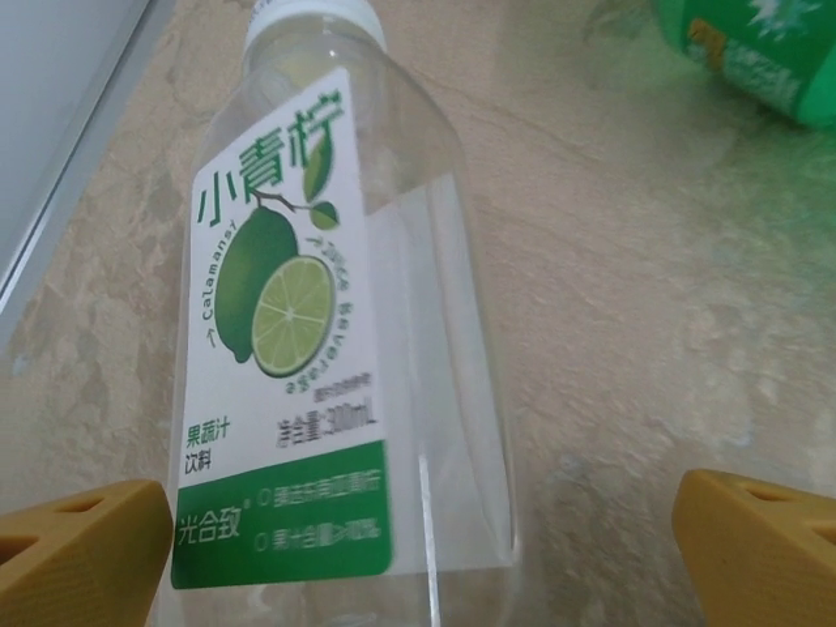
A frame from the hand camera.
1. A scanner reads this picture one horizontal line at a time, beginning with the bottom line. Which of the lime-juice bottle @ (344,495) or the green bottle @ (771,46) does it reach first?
The lime-juice bottle
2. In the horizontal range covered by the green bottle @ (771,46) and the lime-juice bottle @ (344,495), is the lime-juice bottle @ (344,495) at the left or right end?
Left
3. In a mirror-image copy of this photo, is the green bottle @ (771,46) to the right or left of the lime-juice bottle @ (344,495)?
Left
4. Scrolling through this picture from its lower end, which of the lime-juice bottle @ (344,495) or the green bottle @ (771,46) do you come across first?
The lime-juice bottle
